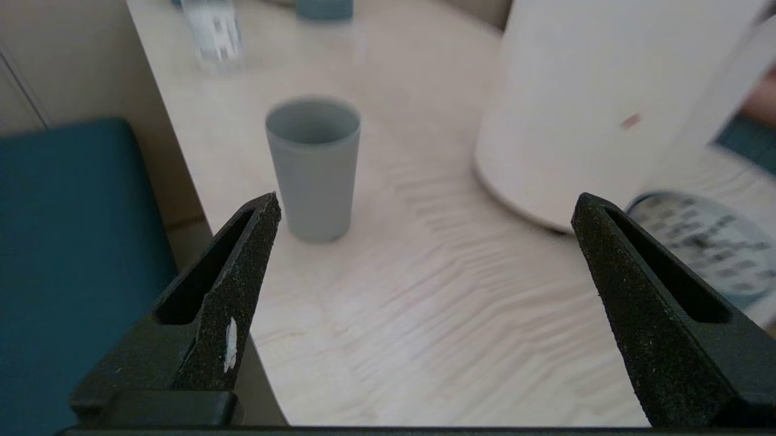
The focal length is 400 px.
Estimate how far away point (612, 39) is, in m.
0.271
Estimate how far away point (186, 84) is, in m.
0.560
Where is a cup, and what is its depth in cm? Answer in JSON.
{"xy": [313, 166], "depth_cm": 29.6}
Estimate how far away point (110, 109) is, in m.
1.048
